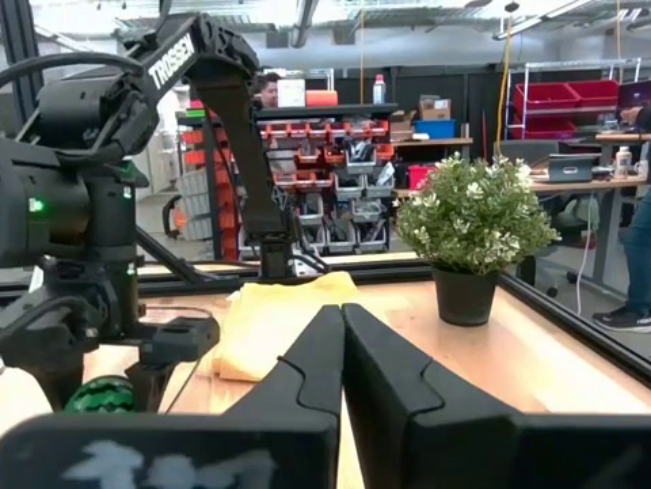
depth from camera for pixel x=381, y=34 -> 447 centimetres
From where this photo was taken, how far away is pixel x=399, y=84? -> 368 centimetres
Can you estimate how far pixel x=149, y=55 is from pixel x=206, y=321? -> 24 centimetres
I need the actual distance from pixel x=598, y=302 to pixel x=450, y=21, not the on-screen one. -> 315 centimetres
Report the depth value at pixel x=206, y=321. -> 33 centimetres
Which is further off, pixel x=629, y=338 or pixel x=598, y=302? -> pixel x=598, y=302
